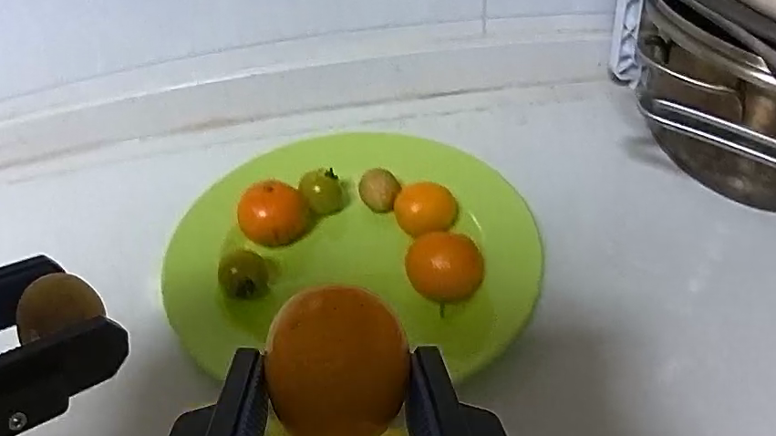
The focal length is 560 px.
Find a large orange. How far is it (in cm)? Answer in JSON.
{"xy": [335, 343], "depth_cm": 10.7}
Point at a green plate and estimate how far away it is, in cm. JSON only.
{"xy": [360, 248], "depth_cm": 33.9}
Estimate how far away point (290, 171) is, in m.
0.39
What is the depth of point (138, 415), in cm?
26.8
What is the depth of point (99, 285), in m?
0.34
